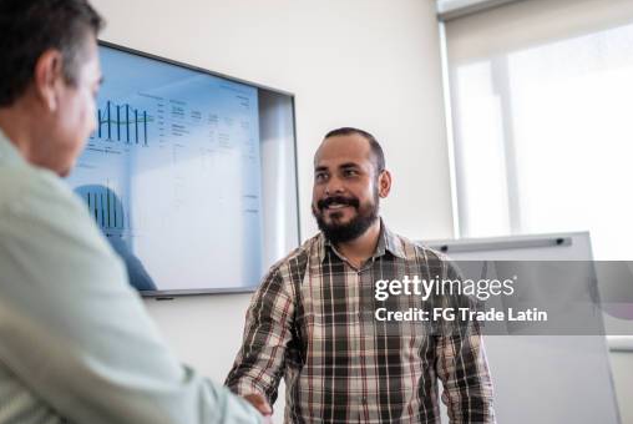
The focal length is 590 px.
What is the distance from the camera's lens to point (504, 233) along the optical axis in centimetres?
375

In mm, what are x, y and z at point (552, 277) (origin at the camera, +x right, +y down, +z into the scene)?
(1090, 303, 2783)

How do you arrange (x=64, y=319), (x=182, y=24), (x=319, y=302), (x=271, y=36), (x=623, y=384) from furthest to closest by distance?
(x=623, y=384) → (x=271, y=36) → (x=182, y=24) → (x=319, y=302) → (x=64, y=319)

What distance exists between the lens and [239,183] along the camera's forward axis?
7.61ft

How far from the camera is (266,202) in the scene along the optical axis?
8.10 ft

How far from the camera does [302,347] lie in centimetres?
165

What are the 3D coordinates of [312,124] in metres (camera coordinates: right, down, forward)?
(-0.02, -0.42, 2.83)

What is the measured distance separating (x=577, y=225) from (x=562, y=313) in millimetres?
1011

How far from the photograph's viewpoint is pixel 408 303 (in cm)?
167

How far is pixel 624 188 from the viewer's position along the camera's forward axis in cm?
343

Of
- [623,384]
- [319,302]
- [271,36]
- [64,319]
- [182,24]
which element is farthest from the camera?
[623,384]

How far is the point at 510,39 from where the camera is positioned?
12.6 ft

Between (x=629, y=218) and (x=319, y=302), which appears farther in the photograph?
(x=629, y=218)

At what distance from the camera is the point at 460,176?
3964mm

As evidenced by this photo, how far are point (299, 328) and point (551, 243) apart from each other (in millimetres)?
1674

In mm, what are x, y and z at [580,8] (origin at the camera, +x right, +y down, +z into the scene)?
(1592, -1232, 3648)

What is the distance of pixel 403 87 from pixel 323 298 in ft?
7.34

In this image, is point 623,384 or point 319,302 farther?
point 623,384

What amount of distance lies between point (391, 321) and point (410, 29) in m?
2.62

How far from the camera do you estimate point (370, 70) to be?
3.34 metres

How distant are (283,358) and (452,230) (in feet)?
8.16

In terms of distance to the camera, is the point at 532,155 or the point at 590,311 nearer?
the point at 590,311

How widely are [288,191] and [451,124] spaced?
6.00ft
